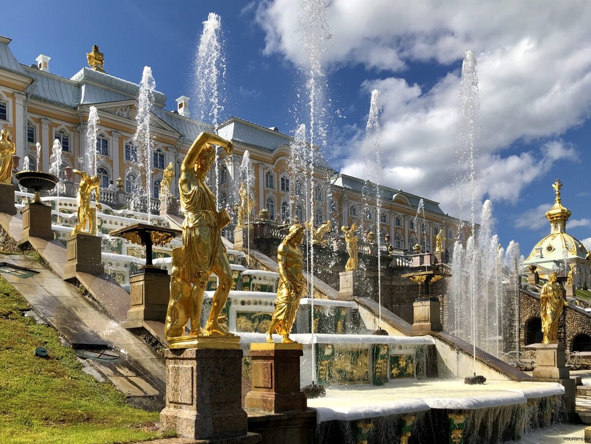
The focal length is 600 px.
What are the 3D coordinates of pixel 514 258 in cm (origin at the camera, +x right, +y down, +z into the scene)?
(1350, 226, 3706)

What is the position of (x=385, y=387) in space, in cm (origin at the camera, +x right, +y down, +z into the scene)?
(221, 404, 1473)

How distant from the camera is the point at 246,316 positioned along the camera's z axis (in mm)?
16234

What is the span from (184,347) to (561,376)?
39.0 ft

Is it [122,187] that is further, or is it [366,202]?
[366,202]

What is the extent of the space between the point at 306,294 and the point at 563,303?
8581mm

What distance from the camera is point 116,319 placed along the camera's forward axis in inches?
438

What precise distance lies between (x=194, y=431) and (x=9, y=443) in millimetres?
1899

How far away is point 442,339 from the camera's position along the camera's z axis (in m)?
17.6

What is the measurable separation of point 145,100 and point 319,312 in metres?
37.8

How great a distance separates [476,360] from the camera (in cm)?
1681

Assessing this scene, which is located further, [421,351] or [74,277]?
[421,351]

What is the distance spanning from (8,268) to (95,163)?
36315 mm

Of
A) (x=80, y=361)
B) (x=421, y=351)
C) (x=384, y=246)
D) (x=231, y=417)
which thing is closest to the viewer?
(x=231, y=417)

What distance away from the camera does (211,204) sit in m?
7.64

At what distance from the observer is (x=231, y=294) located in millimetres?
15906

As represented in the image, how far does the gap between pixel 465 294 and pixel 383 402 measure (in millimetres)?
25241

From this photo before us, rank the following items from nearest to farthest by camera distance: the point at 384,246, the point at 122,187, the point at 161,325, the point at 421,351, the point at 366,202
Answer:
the point at 161,325
the point at 421,351
the point at 122,187
the point at 384,246
the point at 366,202

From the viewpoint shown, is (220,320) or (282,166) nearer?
(220,320)

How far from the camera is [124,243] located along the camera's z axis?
815 inches

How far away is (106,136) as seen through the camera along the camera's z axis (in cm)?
4966

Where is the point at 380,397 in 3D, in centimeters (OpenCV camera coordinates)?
(167, 343, 1177)

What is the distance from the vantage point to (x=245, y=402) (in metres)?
8.64
